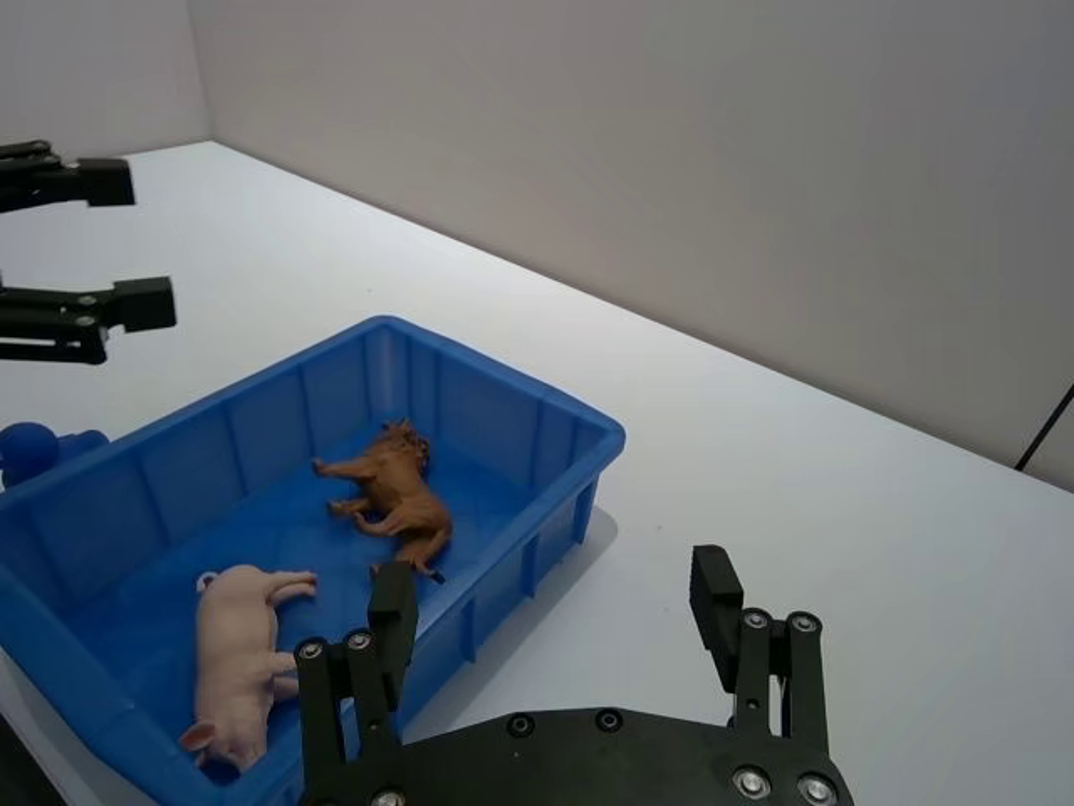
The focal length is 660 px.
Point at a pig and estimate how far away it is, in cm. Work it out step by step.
Location: (237, 657)
Opposite edges: (235, 769), (257, 569)
Size in the image = √((257 - 235)² + (769 - 569)²) = 201 px
Real size ≈ 8.6 cm
Depth = focal length · real size / size in the image = 660 · 8.6 / 201 = 28.2 cm
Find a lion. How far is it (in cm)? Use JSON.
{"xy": [400, 494], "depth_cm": 35.3}
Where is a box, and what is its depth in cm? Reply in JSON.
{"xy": [505, 378], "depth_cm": 37.1}
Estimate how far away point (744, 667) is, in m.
0.142
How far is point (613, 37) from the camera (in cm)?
50.0
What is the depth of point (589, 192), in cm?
57.3
